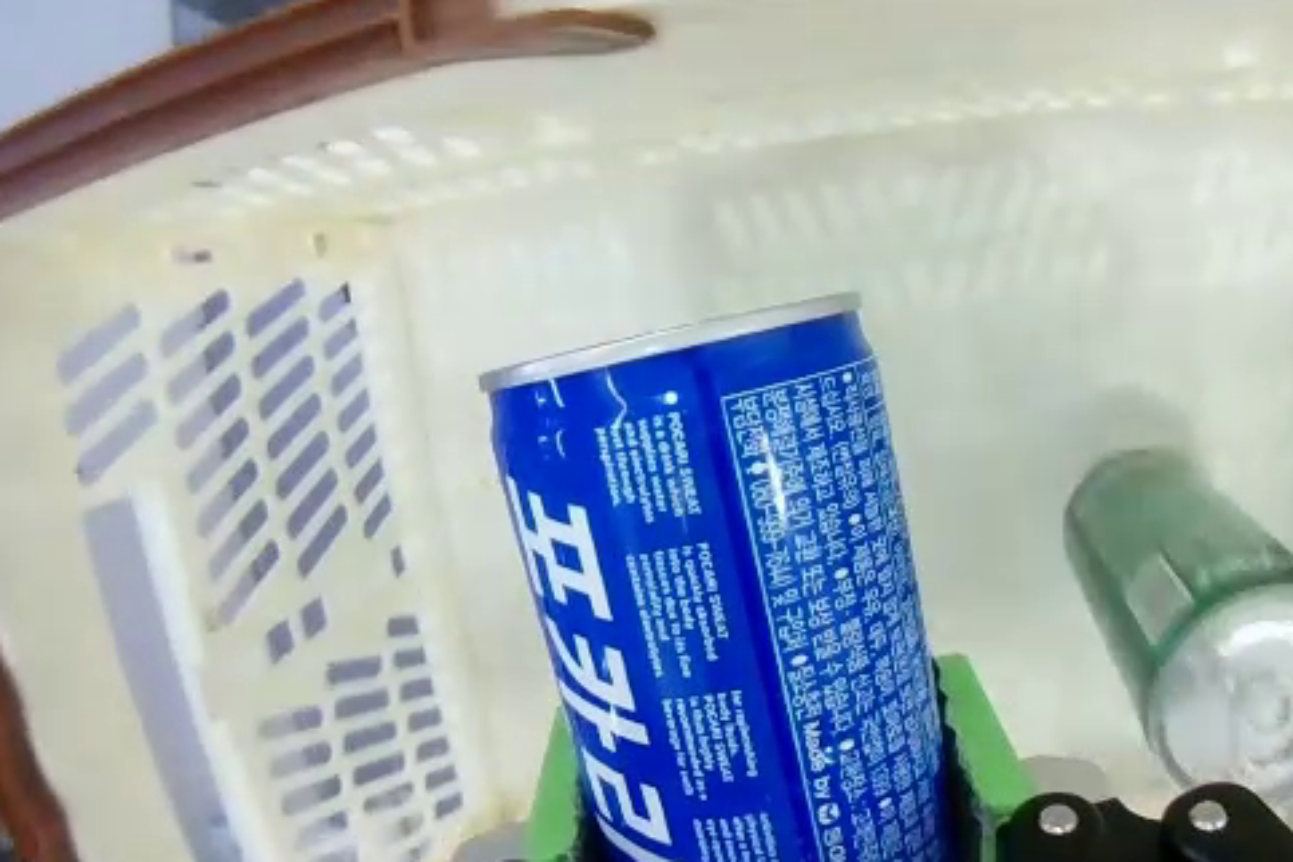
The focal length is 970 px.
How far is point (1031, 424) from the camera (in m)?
0.296
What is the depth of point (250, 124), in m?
0.119
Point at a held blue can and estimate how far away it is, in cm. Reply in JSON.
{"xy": [729, 670], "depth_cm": 11.4}
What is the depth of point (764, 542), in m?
0.112
